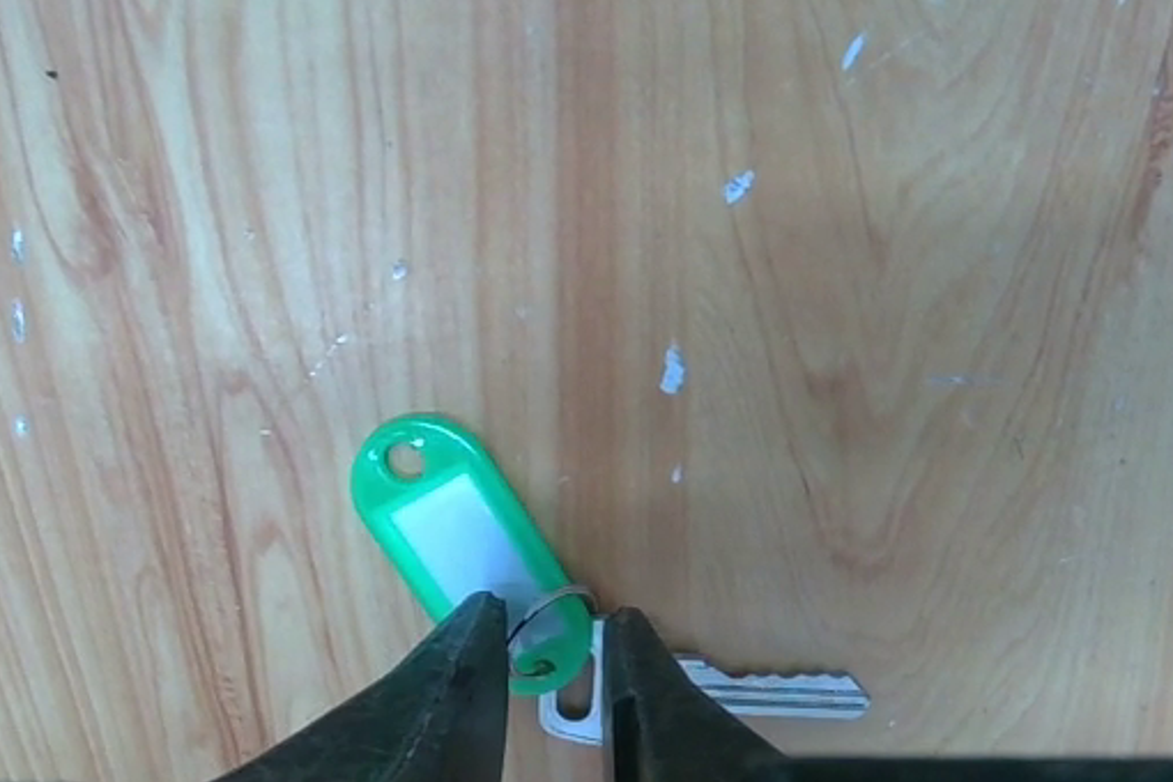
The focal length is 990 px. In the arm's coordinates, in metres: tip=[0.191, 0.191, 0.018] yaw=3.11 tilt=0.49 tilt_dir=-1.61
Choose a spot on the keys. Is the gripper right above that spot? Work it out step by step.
Keys: pixel (776, 691)
Spot straight below the gripper: (551, 610)
Offset right in the picture ≈ 0.036 m
Offset up in the picture ≈ -0.016 m
Picture right, in the arm's axes = (cos(yaw), sin(yaw)) = (cos(3.11), sin(3.11)) = (-1.000, 0.032)
Picture up, in the arm's axes = (-sin(yaw), cos(yaw)) = (-0.032, -1.000)
Move = offset right × picture right + offset up × picture up = 0.036 × (-1.000, 0.032) + (-0.016) × (-0.032, -1.000) = (-0.035, 0.017) m
New position = tip + move = (0.191, 0.191) + (-0.035, 0.017) = (0.156, 0.208) m
Length of the move = √((-0.035)² + 0.017²) = 0.039 m
Lined up (within 0.02 m)? 0.039 ≥ 0.02, so no
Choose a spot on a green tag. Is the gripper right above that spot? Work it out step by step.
Green tag: pixel (442, 518)
Spot straight below the gripper: (551, 610)
Offset right in the picture ≈ -0.015 m
Offset up in the picture ≈ 0.016 m
Picture right, in the arm's axes = (cos(yaw), sin(yaw)) = (cos(3.11), sin(3.11)) = (-1.000, 0.032)
Picture up, in the arm's axes = (-sin(yaw), cos(yaw)) = (-0.032, -1.000)
Move = offset right × picture right + offset up × picture up = -0.015 × (-1.000, 0.032) + 0.016 × (-0.032, -1.000) = (0.014, -0.016) m
New position = tip + move = (0.191, 0.191) + (0.014, -0.016) = (0.205, 0.175) m
Length of the move = √(0.014² + (-0.016)²) = 0.021 m
Lined up (within 0.02 m)? 0.021 ≥ 0.02, so no
